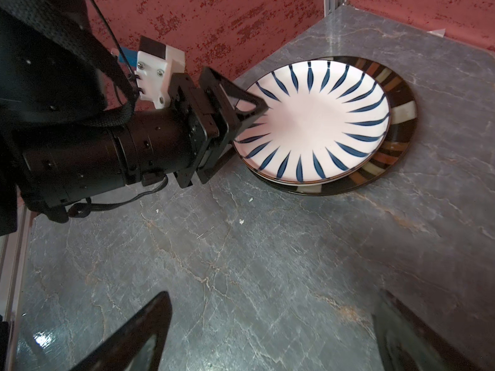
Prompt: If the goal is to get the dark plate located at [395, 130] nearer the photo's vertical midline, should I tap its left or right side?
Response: right

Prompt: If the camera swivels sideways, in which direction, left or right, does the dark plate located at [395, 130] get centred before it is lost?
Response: right

